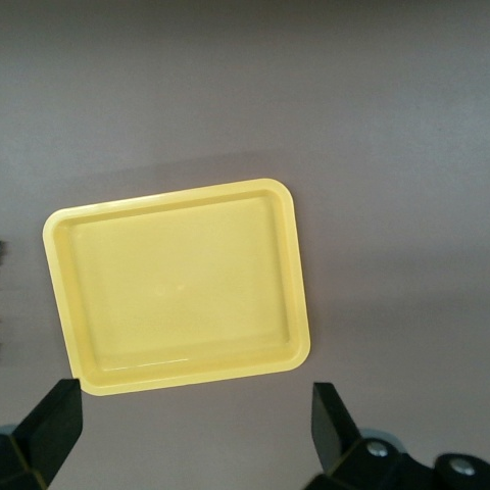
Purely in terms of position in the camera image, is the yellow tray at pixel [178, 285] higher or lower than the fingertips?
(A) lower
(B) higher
(B)
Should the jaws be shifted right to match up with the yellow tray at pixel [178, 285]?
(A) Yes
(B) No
(B)
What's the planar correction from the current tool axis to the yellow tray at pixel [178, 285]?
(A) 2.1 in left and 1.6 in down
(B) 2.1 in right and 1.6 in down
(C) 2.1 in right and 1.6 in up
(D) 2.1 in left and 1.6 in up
(A)
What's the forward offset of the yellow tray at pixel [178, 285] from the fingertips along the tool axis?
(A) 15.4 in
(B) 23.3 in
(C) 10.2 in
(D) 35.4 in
(A)
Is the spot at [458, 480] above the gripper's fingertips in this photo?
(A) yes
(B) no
(B)
